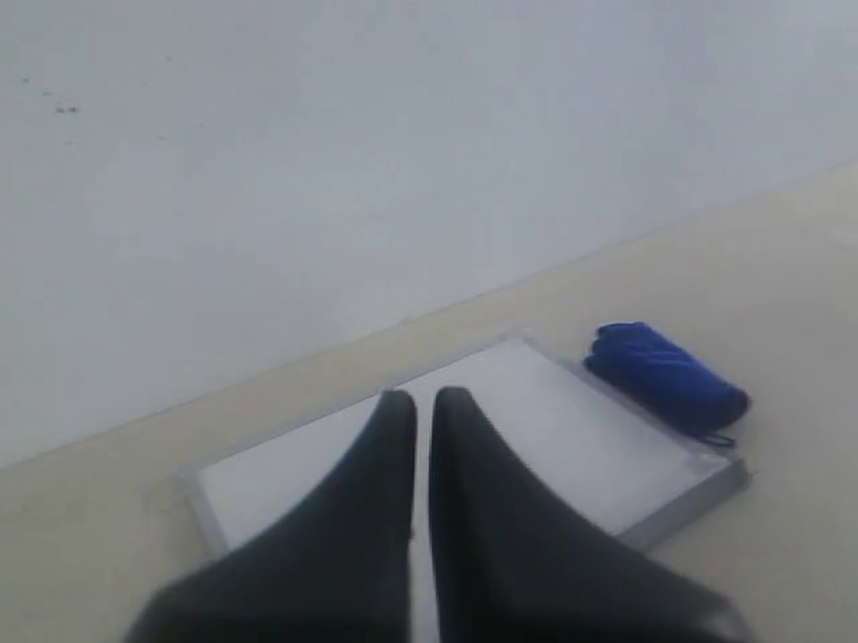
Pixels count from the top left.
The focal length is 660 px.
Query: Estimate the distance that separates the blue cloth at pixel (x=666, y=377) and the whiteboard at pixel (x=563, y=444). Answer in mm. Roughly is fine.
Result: about 123 mm
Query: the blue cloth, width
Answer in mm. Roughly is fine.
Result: about 70 mm
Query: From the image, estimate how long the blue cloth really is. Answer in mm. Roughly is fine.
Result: about 161 mm
